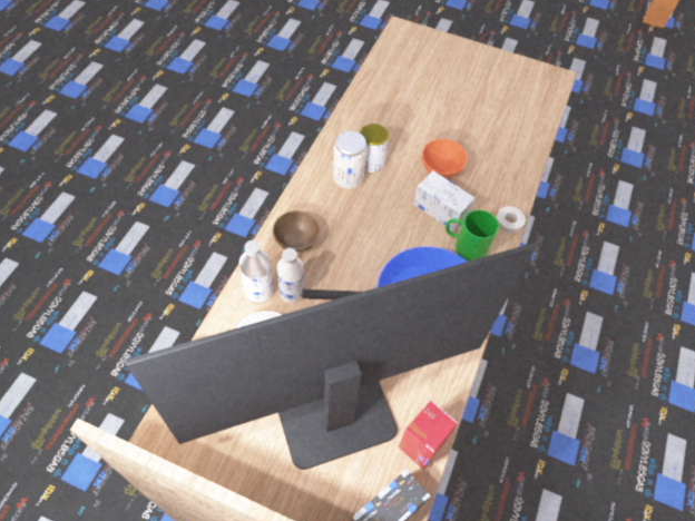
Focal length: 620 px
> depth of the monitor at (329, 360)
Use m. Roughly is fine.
1.0
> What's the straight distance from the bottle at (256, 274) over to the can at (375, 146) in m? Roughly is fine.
0.5
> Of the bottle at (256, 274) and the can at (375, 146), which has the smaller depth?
bottle
